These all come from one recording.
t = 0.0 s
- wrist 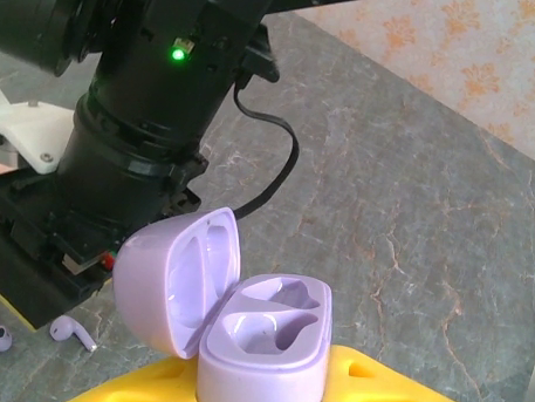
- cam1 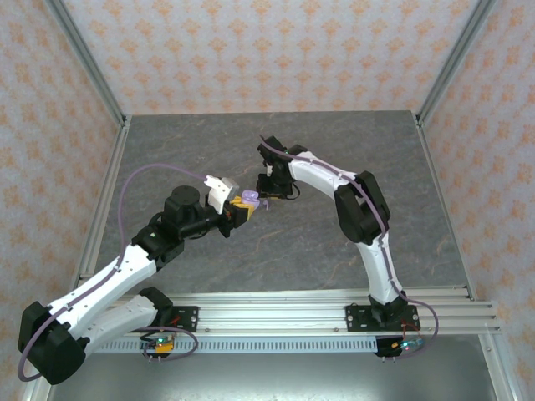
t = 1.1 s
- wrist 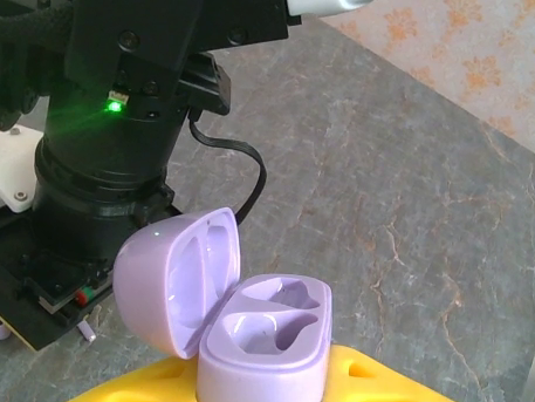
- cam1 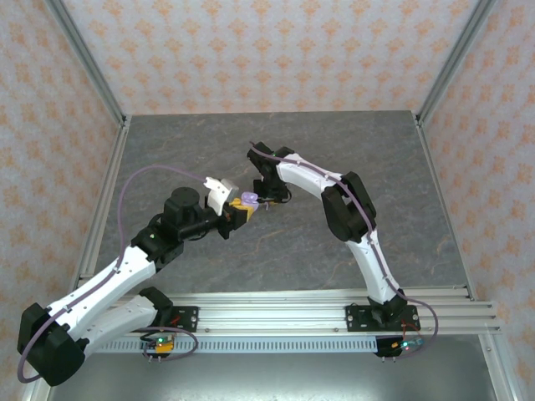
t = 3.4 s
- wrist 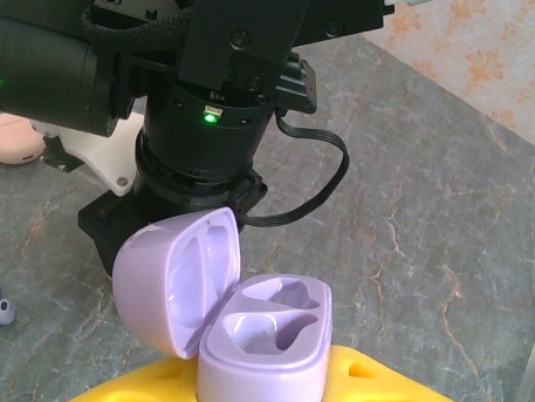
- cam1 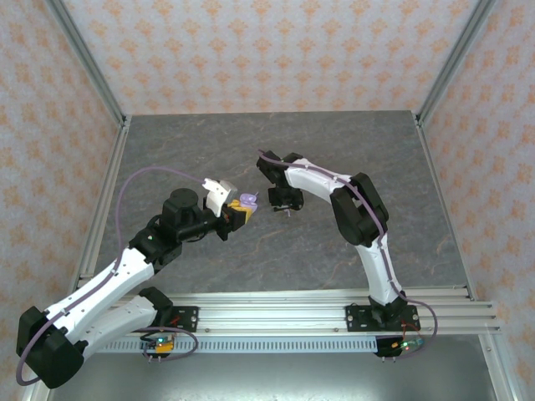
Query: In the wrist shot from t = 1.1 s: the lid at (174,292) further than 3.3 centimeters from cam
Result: Yes
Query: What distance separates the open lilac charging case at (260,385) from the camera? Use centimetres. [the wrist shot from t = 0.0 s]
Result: Looks like 6.1 centimeters.
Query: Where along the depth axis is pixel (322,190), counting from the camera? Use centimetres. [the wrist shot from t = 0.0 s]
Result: Pixel (322,190) sits about 47.6 centimeters away.
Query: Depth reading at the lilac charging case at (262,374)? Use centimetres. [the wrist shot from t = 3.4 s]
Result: Estimated at 6.4 centimeters.
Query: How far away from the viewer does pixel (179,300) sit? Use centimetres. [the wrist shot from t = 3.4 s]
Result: Looks like 7.6 centimeters.
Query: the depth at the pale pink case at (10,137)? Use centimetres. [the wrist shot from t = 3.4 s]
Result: 36.5 centimeters or so.
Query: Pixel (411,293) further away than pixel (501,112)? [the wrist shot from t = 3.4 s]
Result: No
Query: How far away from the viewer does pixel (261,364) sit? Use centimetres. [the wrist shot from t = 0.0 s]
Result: 6.2 centimeters, roughly.
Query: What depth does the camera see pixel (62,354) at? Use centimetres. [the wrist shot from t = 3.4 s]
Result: Roughly 28.9 centimeters.
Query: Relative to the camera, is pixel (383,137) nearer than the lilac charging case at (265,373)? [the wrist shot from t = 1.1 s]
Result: No
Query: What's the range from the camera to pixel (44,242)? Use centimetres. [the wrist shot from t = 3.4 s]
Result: Roughly 33.5 centimeters.
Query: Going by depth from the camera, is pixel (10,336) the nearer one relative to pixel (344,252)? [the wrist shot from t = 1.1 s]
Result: Yes
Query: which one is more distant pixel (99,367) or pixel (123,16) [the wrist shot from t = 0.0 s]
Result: Pixel (99,367) is further.
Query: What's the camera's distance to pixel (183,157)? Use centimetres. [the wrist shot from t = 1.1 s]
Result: 44.1 centimeters.
